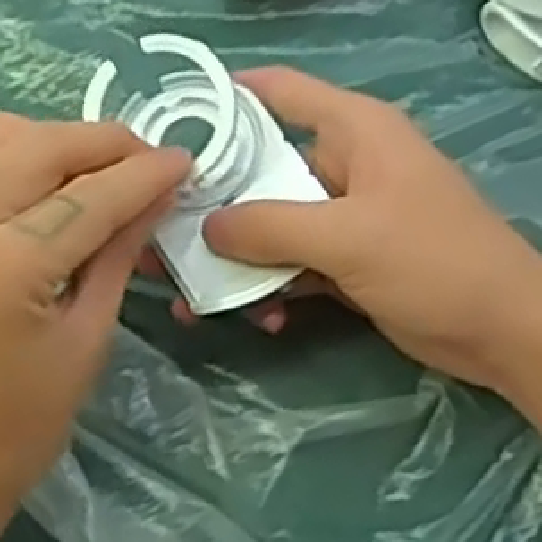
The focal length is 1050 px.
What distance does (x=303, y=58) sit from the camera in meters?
0.424

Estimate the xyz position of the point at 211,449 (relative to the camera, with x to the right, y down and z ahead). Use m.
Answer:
(-0.019, 0.059, 0.354)

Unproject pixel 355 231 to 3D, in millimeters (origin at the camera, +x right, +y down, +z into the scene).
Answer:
(25, -12, 318)

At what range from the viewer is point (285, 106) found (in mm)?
357

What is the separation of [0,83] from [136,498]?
17.4 cm

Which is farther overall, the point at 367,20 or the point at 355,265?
the point at 367,20

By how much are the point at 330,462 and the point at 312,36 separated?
6.66 inches

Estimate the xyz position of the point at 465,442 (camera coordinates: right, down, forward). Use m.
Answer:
(0.067, 0.058, 0.364)

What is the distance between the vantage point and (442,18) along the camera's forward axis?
1.362 ft

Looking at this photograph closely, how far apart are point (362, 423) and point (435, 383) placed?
29 mm

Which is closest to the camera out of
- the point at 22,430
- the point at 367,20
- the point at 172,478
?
the point at 22,430

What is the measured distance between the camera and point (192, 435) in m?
0.358

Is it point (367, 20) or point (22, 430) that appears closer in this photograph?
point (22, 430)

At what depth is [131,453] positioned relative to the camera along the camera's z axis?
360 millimetres

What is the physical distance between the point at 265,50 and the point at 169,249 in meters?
0.114

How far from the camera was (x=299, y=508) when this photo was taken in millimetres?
358

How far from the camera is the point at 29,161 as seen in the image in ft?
0.982

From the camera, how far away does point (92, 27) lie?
421 millimetres

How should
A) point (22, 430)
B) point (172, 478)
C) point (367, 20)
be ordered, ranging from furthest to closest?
point (367, 20), point (172, 478), point (22, 430)

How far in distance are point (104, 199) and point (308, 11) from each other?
0.157 m

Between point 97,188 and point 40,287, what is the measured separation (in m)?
0.036

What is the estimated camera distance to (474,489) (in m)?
0.363
